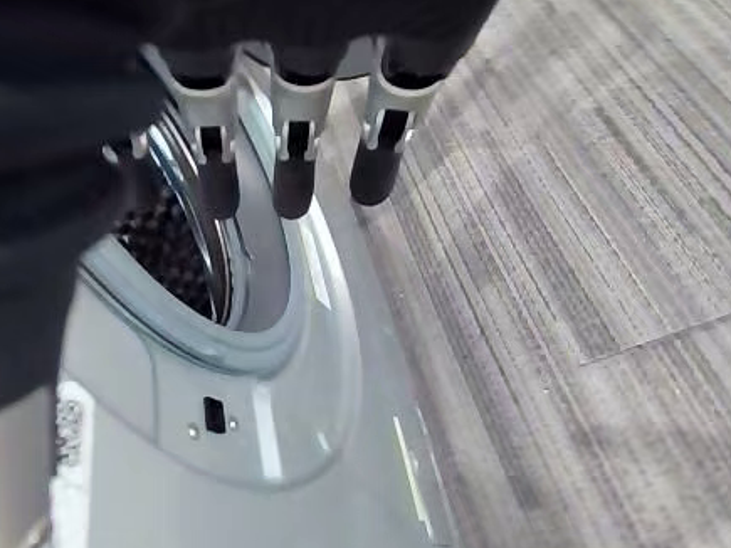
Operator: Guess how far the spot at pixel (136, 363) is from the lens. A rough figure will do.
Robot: Roughly 10 inches from the viewpoint.
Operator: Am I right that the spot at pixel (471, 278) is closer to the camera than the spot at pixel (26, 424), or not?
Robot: No
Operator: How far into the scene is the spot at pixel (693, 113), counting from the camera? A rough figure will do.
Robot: Close to 26 inches.
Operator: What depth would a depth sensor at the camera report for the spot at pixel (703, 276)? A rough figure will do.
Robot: 22 inches.
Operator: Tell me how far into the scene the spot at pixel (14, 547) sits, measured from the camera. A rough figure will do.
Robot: It's about 3 inches away.
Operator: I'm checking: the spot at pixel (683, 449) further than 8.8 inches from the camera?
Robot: Yes
